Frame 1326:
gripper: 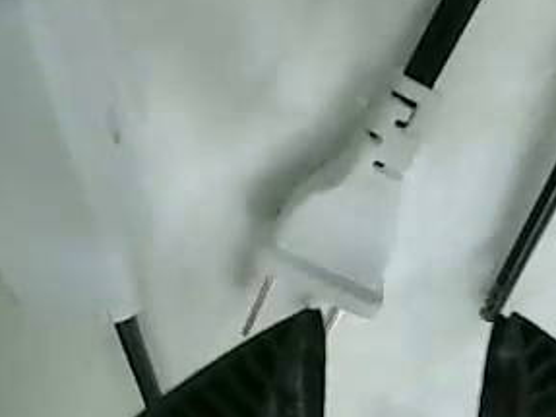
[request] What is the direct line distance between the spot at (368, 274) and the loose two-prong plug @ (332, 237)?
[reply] 9 mm
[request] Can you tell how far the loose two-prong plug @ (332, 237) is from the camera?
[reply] 144 mm
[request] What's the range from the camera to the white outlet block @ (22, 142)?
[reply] 129 mm
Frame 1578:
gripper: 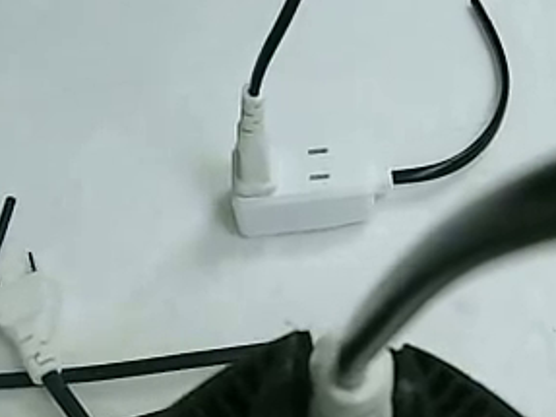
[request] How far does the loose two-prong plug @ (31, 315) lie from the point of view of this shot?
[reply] 295 mm
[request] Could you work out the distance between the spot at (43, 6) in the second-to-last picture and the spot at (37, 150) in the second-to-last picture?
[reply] 20 mm
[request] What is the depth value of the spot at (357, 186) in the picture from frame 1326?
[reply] 141 mm
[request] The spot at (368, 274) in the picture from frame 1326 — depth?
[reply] 146 mm
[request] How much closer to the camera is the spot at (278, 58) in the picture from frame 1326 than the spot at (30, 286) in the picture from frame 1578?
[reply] 166 mm
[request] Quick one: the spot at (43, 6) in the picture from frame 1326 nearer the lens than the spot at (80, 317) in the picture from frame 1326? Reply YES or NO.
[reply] YES
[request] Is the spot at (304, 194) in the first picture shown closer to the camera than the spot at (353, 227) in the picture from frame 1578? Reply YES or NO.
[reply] YES
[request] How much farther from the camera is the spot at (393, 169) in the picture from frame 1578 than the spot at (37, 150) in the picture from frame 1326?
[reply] 179 mm
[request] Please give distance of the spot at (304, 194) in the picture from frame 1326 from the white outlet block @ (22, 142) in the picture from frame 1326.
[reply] 43 mm
